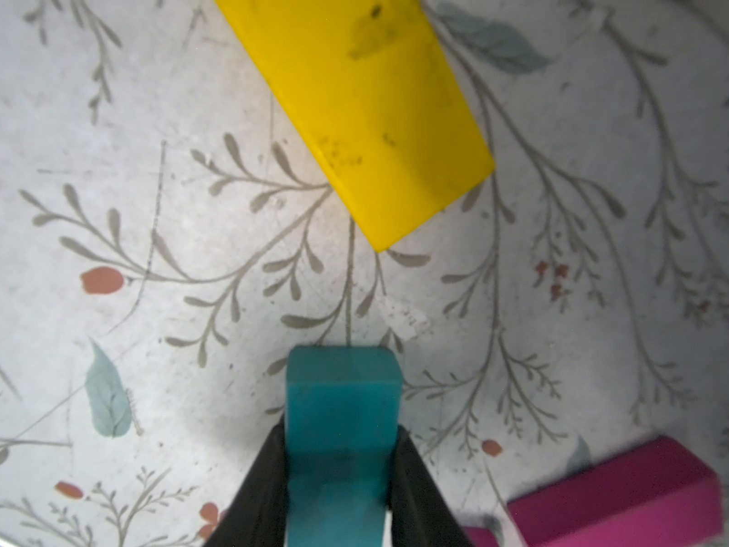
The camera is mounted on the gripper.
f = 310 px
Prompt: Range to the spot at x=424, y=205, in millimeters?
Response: 64 mm.

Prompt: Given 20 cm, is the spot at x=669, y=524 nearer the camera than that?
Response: Yes.

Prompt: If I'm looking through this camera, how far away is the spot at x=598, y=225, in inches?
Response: 3.4 in.

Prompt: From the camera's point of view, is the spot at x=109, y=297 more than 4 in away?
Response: No.

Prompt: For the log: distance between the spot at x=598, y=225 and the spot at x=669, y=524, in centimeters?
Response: 9.6 cm.

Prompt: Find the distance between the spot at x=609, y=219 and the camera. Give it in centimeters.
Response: 8.6 cm.

